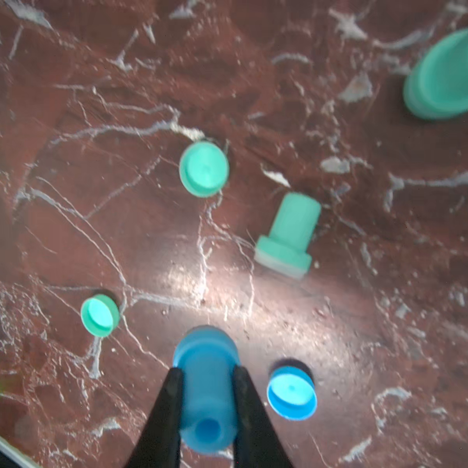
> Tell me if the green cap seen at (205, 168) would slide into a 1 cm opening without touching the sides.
no
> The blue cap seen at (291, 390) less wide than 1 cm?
no
